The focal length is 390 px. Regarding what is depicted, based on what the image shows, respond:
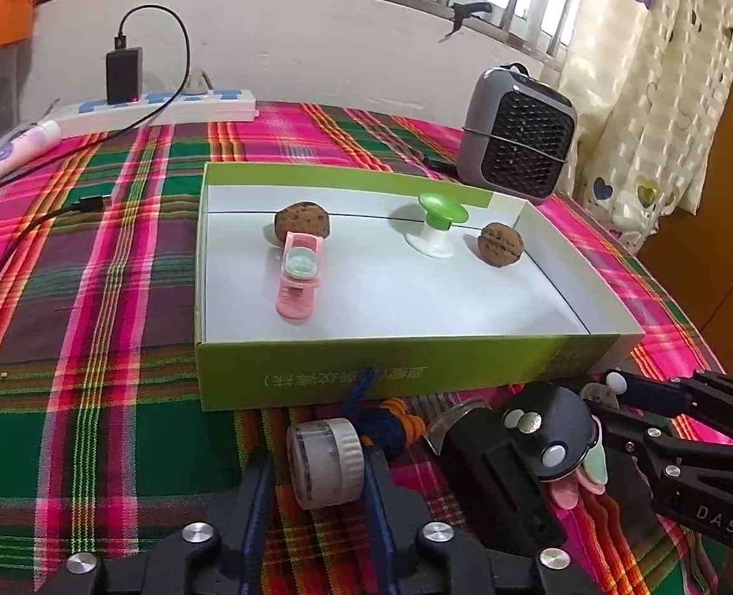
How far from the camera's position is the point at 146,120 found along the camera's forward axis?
343mm

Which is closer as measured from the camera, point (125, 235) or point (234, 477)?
point (234, 477)

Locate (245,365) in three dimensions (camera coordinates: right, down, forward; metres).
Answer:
(-0.037, 0.021, 0.115)

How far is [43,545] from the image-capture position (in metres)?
0.07

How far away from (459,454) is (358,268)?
12.0 centimetres

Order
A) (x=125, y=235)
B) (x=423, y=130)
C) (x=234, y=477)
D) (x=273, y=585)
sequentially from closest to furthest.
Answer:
(x=273, y=585) < (x=234, y=477) < (x=125, y=235) < (x=423, y=130)

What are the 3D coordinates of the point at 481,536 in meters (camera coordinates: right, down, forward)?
(0.044, 0.082, 0.114)

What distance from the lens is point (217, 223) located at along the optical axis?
0.22 metres

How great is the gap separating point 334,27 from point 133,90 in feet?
1.08

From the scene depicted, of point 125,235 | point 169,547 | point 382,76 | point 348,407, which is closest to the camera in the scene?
point 169,547

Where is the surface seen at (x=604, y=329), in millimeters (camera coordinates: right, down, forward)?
(158, 14, 223)

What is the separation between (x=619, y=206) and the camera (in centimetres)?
73.4

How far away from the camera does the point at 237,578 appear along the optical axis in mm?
57

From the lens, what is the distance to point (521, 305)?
0.23 metres

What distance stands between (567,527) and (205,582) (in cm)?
14.3

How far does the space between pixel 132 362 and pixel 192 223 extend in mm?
107

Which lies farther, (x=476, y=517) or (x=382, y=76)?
(x=382, y=76)

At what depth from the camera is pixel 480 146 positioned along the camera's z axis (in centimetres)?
33.9

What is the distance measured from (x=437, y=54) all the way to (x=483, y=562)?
2.359 ft

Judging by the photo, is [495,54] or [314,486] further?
[495,54]

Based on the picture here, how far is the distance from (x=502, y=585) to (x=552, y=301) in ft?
0.73

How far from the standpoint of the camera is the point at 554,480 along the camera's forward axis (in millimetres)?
123

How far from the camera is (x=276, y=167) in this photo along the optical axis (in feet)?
0.72
